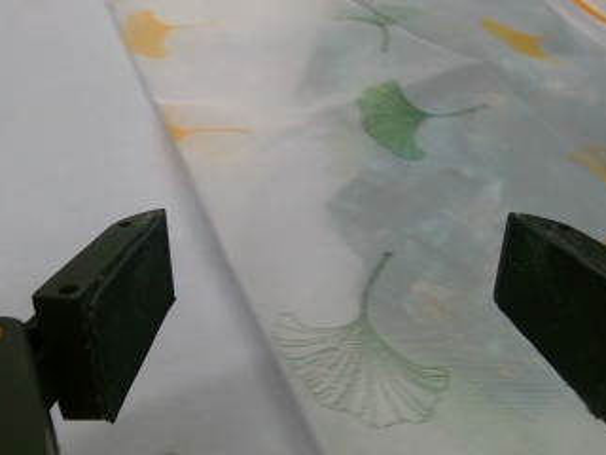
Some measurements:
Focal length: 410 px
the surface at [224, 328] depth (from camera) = 155 mm
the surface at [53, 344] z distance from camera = 65 mm
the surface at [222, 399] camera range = 141 mm
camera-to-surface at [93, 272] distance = 71 mm
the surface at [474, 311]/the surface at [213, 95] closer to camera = the surface at [474, 311]
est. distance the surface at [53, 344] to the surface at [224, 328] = 93 mm
